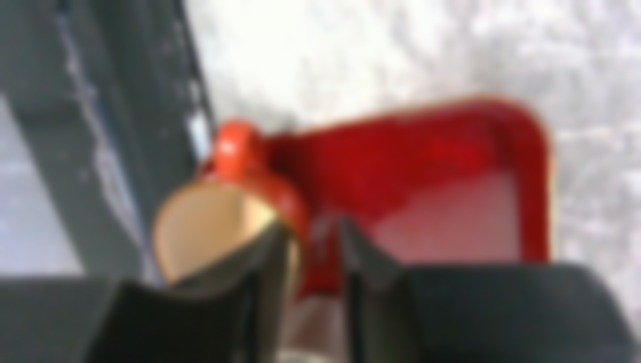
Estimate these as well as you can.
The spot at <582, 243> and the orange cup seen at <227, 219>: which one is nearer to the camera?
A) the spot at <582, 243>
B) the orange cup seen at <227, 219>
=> B)
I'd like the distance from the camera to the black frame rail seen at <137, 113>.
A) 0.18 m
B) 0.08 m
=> A)
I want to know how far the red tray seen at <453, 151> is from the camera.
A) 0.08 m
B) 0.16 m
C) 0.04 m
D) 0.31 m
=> B)
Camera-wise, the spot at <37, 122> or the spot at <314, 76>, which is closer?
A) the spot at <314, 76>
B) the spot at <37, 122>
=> A)
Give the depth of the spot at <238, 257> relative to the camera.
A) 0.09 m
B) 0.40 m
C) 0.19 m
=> A)
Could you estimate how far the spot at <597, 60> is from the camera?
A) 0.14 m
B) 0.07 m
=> A)
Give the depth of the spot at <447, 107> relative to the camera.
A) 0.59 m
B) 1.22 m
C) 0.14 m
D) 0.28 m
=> C)
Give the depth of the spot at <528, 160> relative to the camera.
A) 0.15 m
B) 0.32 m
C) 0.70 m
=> A)
